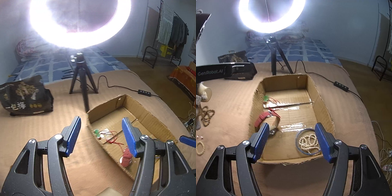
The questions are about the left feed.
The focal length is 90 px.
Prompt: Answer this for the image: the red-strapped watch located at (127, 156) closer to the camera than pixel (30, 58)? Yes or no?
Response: Yes.

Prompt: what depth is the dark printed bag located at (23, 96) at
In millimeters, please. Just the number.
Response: 244

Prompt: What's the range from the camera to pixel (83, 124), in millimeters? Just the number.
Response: 291

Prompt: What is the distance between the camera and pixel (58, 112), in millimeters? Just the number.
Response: 316

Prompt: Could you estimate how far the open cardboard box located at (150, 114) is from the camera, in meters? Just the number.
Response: 0.256

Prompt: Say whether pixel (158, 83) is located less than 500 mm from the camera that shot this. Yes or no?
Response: No.

